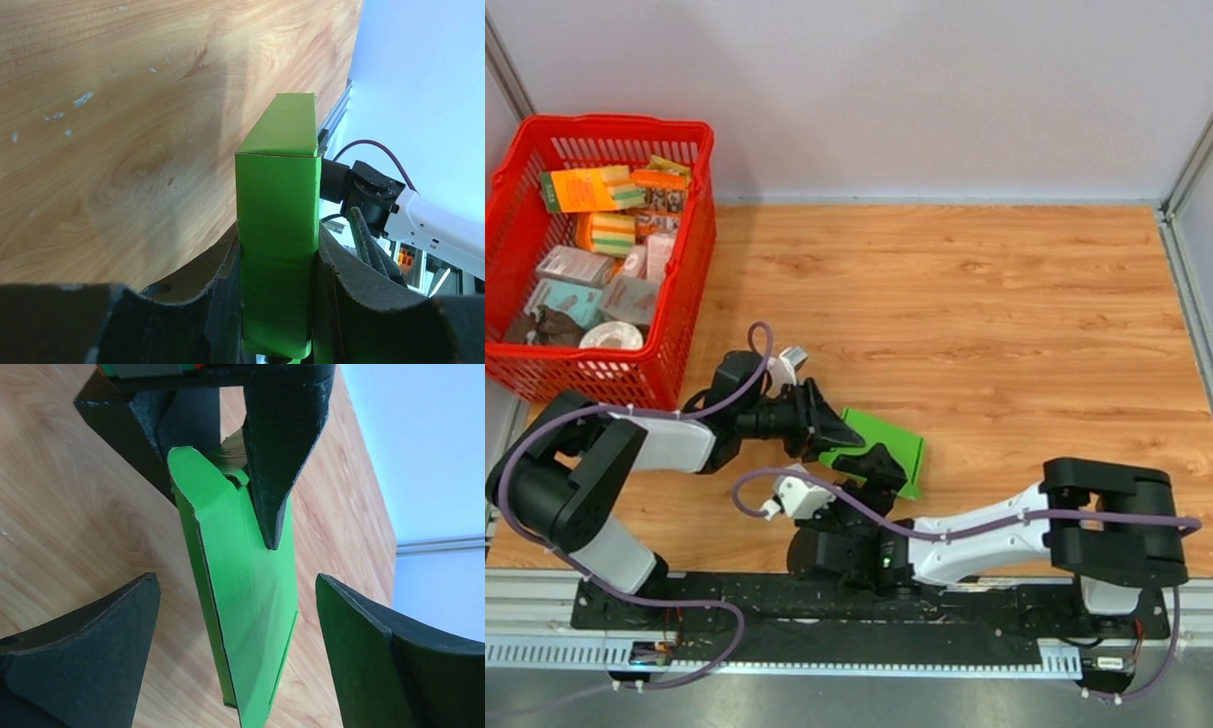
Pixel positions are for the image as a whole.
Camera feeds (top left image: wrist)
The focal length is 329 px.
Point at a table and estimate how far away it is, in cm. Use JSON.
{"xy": [66, 151], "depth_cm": 12.0}
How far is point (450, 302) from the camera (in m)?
0.034
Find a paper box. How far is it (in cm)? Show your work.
Pixel: (275, 182)
Edge pixels: (238, 225), (318, 225)
Apparent span = 318 - 238 = 80 px
Real span ~ 2.6 cm
Depth = focal length * real span / apparent span = 329 * 2.6 / 80 = 10.7 cm
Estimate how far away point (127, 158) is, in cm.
15.0
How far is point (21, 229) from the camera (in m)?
0.112
